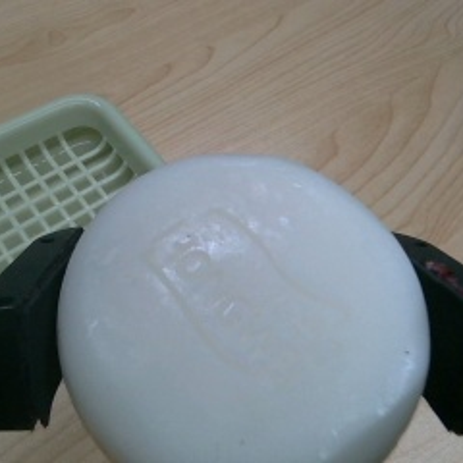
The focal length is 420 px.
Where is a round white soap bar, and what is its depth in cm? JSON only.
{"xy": [244, 332], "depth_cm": 6.5}
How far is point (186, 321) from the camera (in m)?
0.066
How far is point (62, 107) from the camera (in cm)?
19.7
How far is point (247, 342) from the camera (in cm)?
6.4
